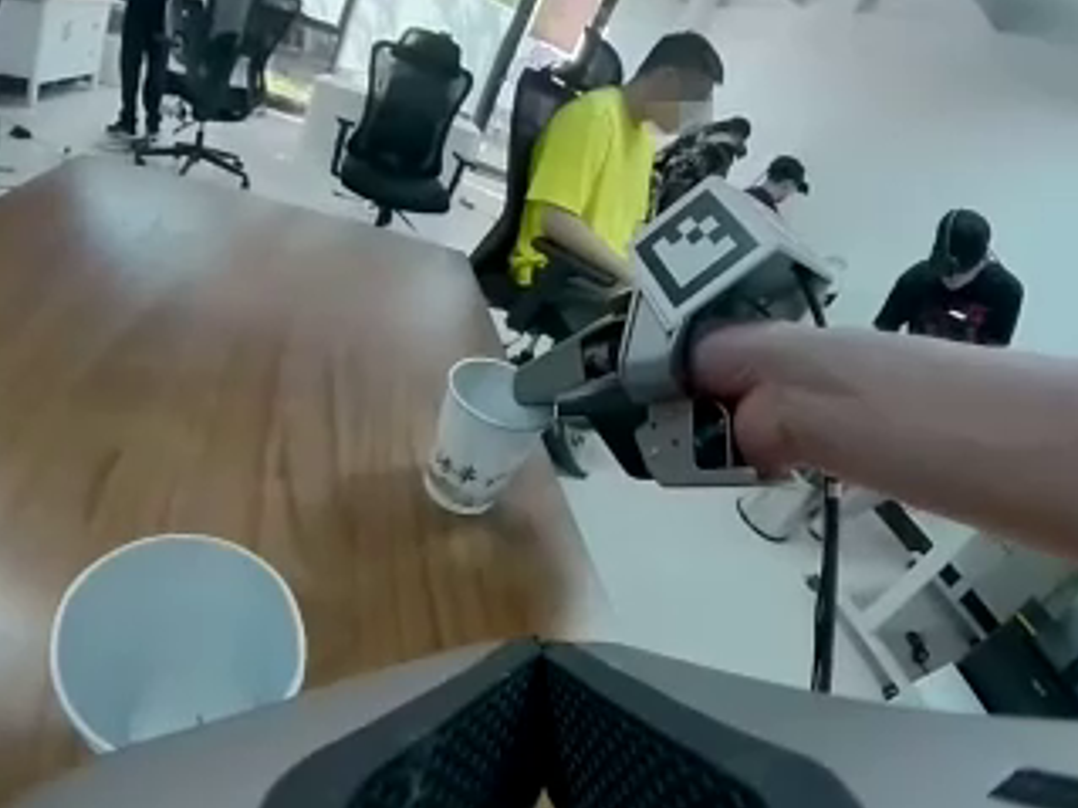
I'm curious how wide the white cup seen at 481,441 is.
Around 64 mm
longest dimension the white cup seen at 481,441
Around 104 mm
